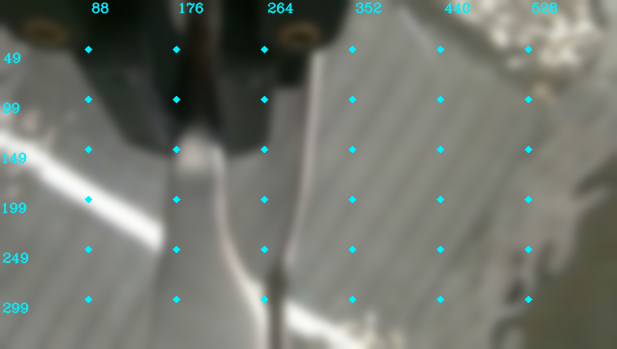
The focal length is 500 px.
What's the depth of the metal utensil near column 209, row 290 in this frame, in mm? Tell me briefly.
83 millimetres, roughly.
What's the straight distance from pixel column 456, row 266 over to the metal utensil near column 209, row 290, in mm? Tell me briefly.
Around 108 millimetres.
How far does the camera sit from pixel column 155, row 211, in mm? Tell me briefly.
156 millimetres or so.
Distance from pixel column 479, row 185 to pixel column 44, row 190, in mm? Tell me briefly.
Roughly 139 millimetres in a straight line.
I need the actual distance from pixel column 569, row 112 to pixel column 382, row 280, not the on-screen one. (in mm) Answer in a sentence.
I get 81 millimetres.
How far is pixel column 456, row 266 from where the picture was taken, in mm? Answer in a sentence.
I'd estimate 169 millimetres.
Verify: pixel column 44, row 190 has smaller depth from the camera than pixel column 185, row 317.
no
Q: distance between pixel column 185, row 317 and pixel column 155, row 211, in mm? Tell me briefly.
Best guess: 79 millimetres.
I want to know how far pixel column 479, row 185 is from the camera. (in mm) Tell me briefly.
170 millimetres from the camera.
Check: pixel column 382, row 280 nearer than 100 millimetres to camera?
no
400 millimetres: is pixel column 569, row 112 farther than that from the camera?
no
